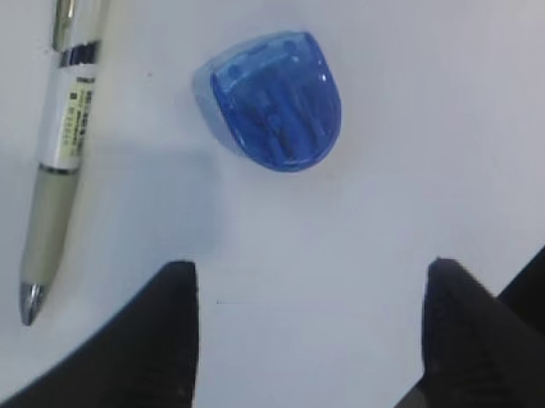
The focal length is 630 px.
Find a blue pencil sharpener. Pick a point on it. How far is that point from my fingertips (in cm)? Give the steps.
Where the fingertips would meet: at (312, 306), depth ≈ 12.0 cm
Blue pencil sharpener: at (276, 103), depth ≈ 19.4 cm
Forward = object depth - fingertip depth = 19.4 - 12.0 = 7.4 cm
Right of the fingertips ≈ -1.0 cm
Down from the fingertips ≈ -4.3 cm
Total distance = √(forward² + right² + down²) = √(7.4² + (-1.0)² + (-4.3)²) = 8.6 cm
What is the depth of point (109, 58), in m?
0.20
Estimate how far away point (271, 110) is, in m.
0.20
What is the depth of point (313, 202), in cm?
21.9
